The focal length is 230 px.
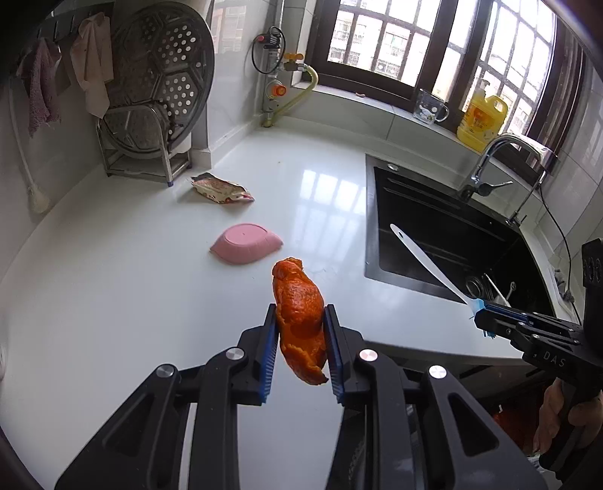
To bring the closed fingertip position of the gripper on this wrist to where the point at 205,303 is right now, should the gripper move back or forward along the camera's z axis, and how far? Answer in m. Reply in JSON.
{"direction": "forward", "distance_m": 0.123}

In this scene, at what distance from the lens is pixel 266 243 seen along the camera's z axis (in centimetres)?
30.7

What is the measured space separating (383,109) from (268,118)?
34.0cm

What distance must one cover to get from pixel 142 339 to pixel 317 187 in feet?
1.300

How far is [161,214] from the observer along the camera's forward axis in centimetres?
33.3

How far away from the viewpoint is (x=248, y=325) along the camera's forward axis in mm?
247

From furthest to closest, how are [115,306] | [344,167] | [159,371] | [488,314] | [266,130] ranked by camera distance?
[266,130]
[344,167]
[115,306]
[488,314]
[159,371]

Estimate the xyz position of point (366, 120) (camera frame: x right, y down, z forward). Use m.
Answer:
(0.193, -0.393, 0.589)

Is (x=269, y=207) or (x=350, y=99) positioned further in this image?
(x=350, y=99)

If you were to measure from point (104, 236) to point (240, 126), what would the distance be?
415 millimetres

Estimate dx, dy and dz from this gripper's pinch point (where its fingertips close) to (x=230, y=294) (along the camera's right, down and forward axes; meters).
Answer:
(-0.086, 0.016, 0.137)

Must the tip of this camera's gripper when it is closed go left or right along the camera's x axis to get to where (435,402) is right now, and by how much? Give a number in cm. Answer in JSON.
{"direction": "right", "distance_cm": 4.1}

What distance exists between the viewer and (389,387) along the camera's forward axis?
60 mm

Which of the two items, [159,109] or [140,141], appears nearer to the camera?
[159,109]

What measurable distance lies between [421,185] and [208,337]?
630mm

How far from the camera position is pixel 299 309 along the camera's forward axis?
106mm

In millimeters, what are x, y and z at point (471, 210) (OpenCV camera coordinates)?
(533, -133, 571)

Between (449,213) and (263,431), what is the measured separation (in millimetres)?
719

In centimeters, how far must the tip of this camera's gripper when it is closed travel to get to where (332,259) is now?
20.7

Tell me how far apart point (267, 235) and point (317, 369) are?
9.21 inches

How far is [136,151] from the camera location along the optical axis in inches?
13.39

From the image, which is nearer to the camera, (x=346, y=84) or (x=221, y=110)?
(x=221, y=110)

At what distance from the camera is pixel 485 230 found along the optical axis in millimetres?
597

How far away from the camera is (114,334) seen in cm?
19.7

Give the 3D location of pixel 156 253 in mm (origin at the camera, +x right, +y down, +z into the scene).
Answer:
(-206, 2, 283)

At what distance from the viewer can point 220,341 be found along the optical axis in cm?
22.7

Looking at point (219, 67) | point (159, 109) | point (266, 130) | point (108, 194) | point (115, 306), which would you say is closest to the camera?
point (115, 306)
